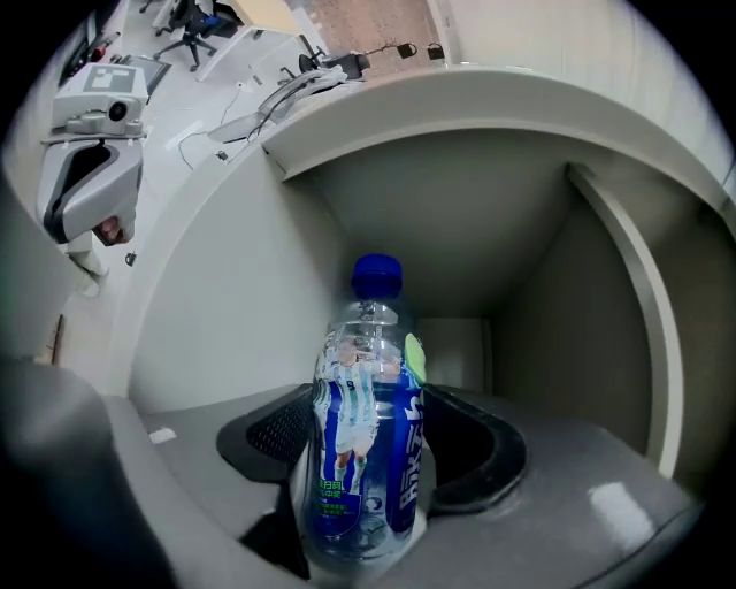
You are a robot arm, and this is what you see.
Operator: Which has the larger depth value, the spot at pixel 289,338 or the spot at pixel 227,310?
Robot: the spot at pixel 289,338
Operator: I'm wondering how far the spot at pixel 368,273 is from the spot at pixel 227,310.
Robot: 81 millimetres
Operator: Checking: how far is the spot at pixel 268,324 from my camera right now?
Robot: 80 millimetres
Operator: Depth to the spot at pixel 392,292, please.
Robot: 108 millimetres
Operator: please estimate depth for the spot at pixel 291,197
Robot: 93 millimetres
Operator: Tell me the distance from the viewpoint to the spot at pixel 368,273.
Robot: 113 millimetres
